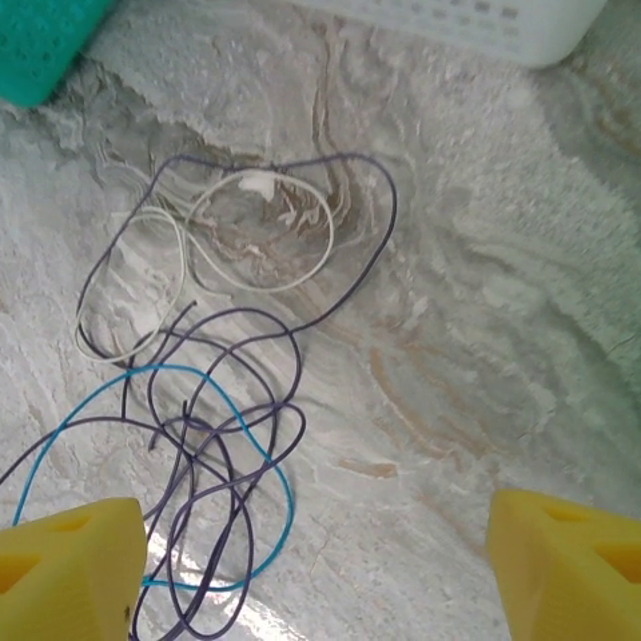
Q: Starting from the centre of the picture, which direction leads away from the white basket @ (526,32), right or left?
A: left
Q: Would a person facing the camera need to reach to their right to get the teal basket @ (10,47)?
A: yes
